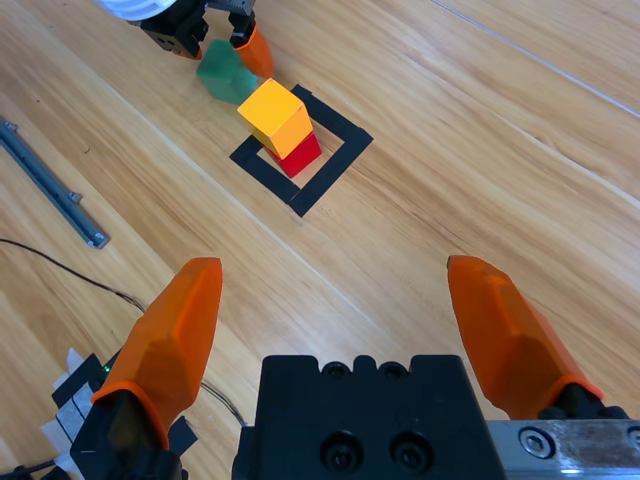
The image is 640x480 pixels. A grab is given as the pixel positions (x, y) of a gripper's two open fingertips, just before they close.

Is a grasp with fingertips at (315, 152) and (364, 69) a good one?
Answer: No

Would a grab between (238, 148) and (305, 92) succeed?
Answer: Yes

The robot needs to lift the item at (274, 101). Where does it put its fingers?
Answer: [[254, 153], [305, 102]]

